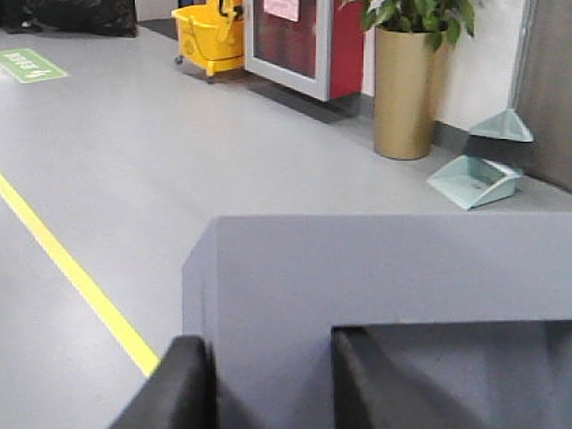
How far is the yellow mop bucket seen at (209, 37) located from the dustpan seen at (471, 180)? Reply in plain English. ~5.6 ft
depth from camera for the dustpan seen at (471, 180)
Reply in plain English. Estimated at 8.4 ft.
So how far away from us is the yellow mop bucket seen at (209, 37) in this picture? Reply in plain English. 11.7 ft.
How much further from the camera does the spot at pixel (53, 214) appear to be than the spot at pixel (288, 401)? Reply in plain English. Close to 7.3 ft.
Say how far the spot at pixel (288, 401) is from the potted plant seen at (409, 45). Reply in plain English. About 8.5 ft.
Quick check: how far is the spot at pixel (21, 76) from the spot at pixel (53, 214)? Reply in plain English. About 5.8 ft apart.
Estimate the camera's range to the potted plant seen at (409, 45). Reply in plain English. That's 8.5 ft.
